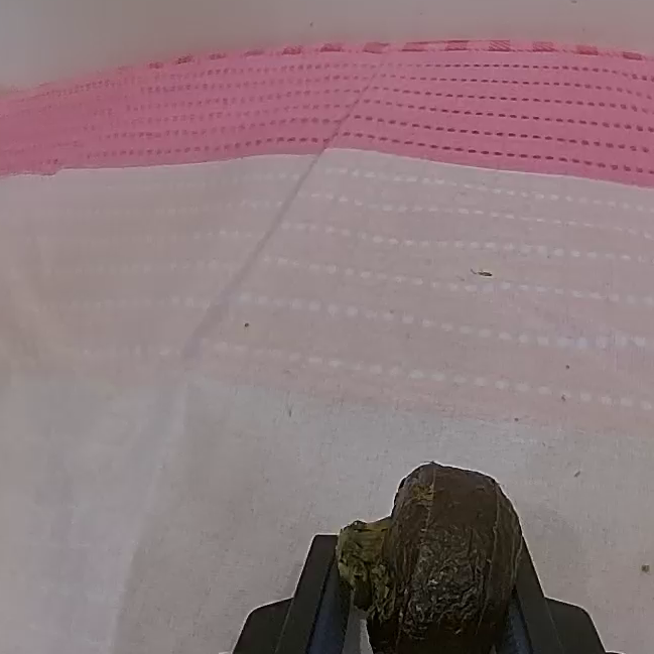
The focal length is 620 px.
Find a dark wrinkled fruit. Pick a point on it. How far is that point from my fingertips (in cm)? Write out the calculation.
Where the fingertips would meet: pixel (420, 565), depth ≈ 12.9 cm
Dark wrinkled fruit: pixel (431, 572), depth ≈ 9.5 cm
Ahead = object depth − fingertip depth = 9.5 − 12.9 = -3.4 cm
Right of the fingertips ≈ 0.1 cm
Down from the fingertips ≈ -0.9 cm
Distance = √(ahead² + right² + down²) = √((-3.4)² + 0.1² + (-0.9)²) = 3.5 cm
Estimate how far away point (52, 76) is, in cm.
37.2
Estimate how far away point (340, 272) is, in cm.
19.3
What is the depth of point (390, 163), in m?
0.237
